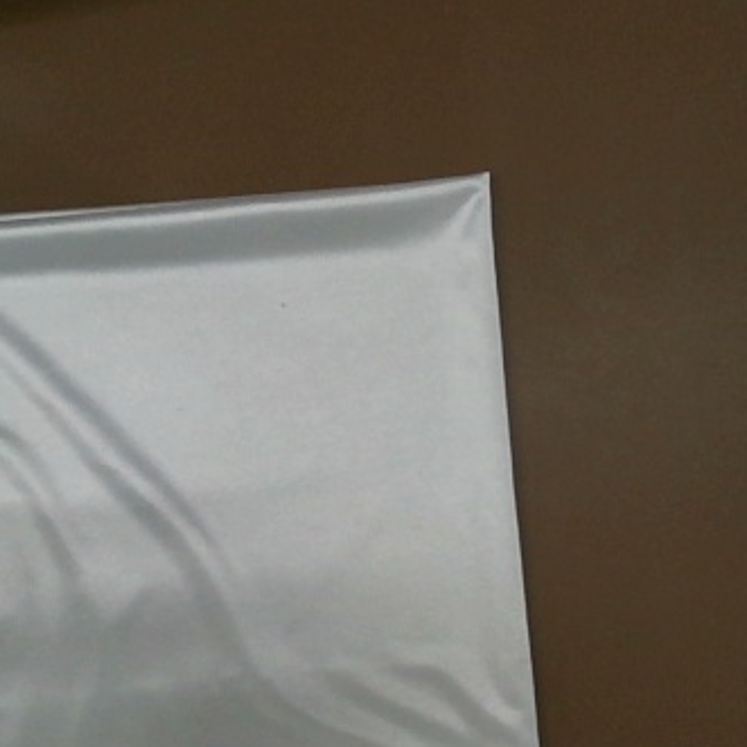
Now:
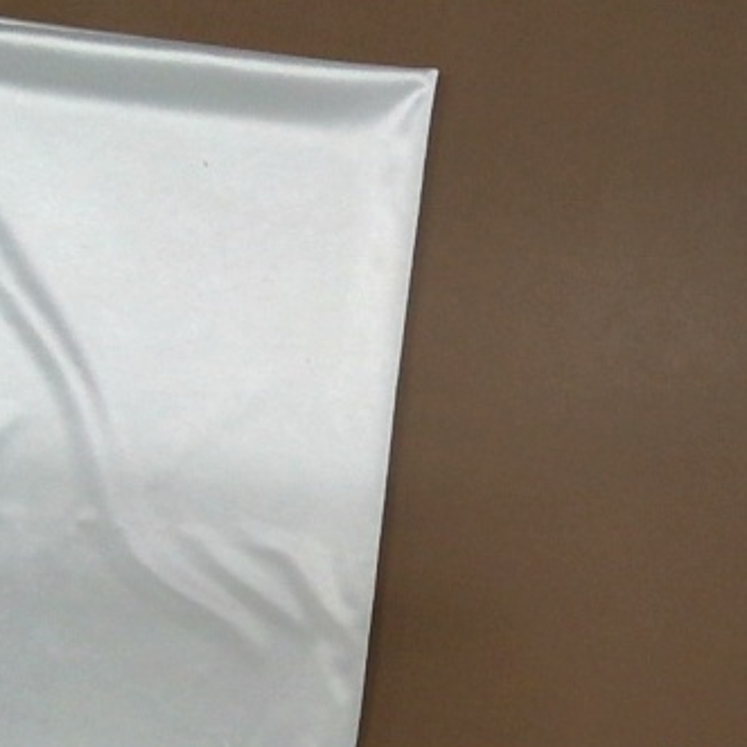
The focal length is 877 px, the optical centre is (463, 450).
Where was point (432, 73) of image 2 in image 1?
[484, 176]
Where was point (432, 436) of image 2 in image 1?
[557, 520]
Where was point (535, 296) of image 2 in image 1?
[627, 364]
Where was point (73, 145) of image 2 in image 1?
[151, 315]
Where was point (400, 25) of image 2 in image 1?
[443, 140]
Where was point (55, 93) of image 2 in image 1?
[125, 269]
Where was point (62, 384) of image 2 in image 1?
[182, 548]
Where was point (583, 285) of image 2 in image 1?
[670, 344]
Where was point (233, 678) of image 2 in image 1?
out of view
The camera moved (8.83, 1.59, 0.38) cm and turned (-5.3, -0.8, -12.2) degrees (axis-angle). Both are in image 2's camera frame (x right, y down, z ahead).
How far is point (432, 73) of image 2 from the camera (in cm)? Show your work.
In image 1: (484, 176)
Lens distortion: small
With the camera's turn undone = (484, 176) rotated by (5.3, 0.8, 12.2) degrees = (565, 97)
Disparity in x = 565 - 432 = 133 px
Pixels from centre = 565 - 463 = 102 px
Depth = (focal length * move right - pixels from centre * move ahead) / disparity = (877 * 8.83 - 102 * 0.38) / 133 = (7743.91 - 38.76) / 133 = 7705.15 / 133 = 57.9 cm
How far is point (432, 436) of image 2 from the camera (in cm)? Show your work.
In image 1: (557, 520)
Lens distortion: small
With the camera's turn undone = (557, 520) rotated by (5.3, 0.8, 12.2) degrees = (561, 459)
Disparity in x = 561 - 432 = 129 px
Pixels from centre = 561 - 463 = 98 px
Depth = (focal length * move right - pixels from centre * move ahead) / disparity = (877 * 8.83 - 98 * 0.38) / 129 = (7743.91 - 37.24) / 129 = 7706.67 / 129 = 59.7 cm
